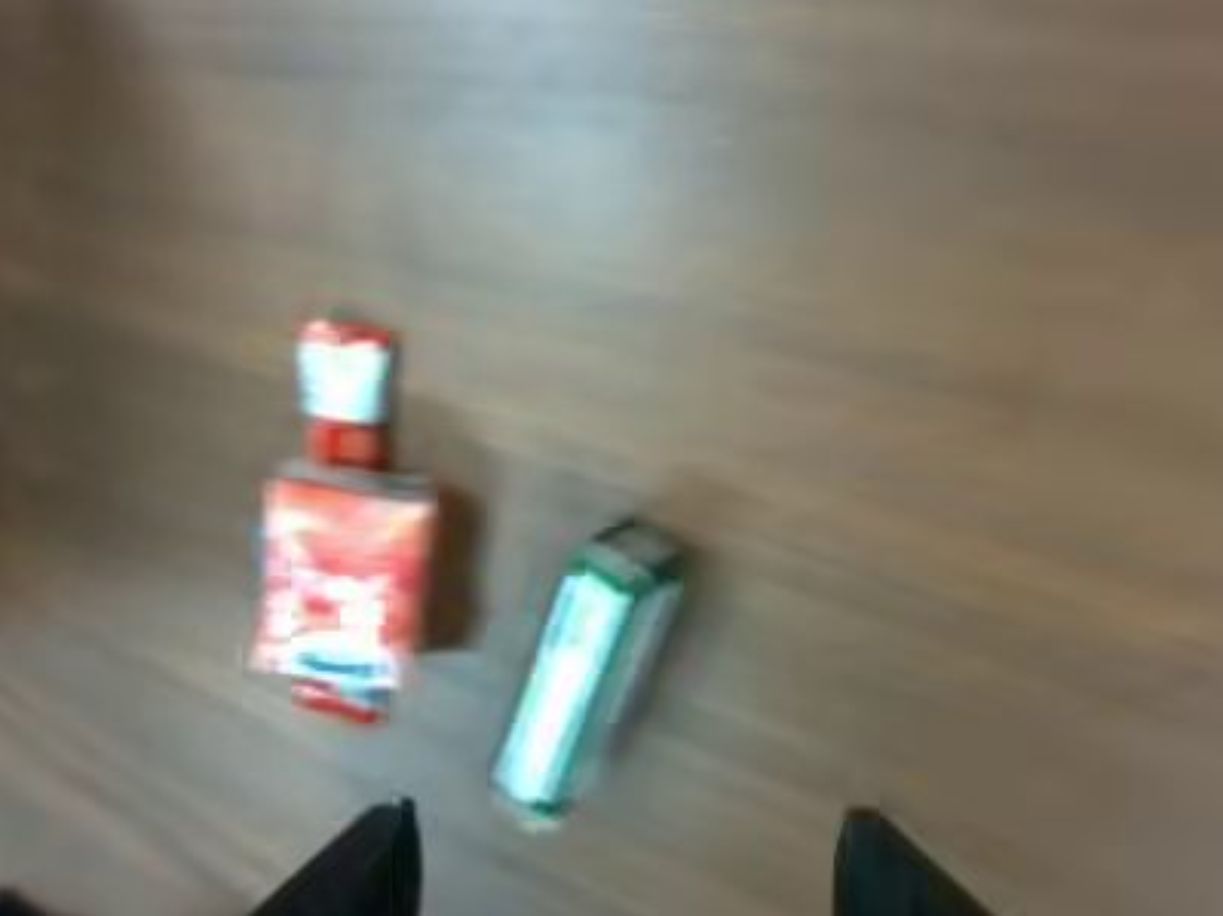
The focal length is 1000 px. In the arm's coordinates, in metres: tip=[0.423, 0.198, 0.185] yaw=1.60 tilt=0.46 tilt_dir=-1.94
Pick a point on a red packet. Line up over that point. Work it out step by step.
Red packet: at (350, 519)
Spot straight below the gripper: (931, 453)
Error right in the picture ~ -0.173 m
Error up in the picture ~ -0.033 m
Picture right, in the arm's axes = (cos(yaw), sin(yaw)) = (cos(1.60), sin(1.60)) = (-0.029, 1.000)
Picture up, in the arm's axes = (-sin(yaw), cos(yaw)) = (-1.000, -0.029)
Move = error right * picture right + error up * picture up = -0.173 * (-0.029, 1.000) + (-0.033) * (-1.000, -0.029) = (0.038, -0.172) m
New position = tip + move = (0.423, 0.198) + (0.038, -0.172) = (0.461, 0.026) m
Length of the move = sqrt(0.038**2 + (-0.172)**2) = 0.176 m
Lined up before moving (within 0.02 m)? 0.176 >= 0.02, so no
